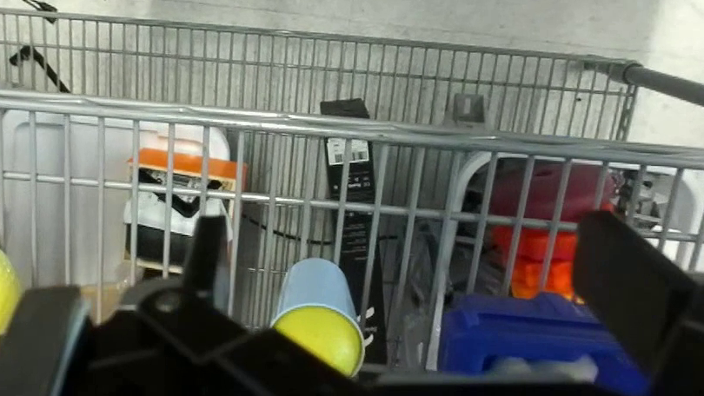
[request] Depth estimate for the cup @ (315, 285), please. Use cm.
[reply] 33.7 centimetres.
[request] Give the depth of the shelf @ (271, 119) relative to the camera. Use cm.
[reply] Around 35.9 centimetres.
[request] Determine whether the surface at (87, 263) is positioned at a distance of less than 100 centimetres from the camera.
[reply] Yes
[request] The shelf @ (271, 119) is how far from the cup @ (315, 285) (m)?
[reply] Close to 0.097 metres.
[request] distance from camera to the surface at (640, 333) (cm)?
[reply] Depth: 14.1 centimetres.
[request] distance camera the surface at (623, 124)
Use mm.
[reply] I'd say 1030 millimetres.
